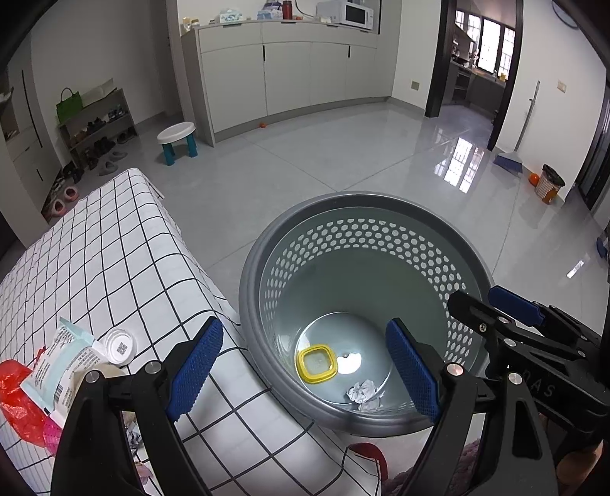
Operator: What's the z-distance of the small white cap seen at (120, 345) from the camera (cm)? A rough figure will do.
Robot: 17 cm
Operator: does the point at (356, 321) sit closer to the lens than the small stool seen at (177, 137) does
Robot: yes
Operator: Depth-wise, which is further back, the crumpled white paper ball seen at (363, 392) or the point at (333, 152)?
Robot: the point at (333, 152)
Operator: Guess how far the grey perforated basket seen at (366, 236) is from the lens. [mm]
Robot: 324 mm
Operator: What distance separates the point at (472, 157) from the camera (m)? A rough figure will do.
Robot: 1.47 m
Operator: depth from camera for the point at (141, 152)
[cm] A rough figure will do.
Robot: 151 cm
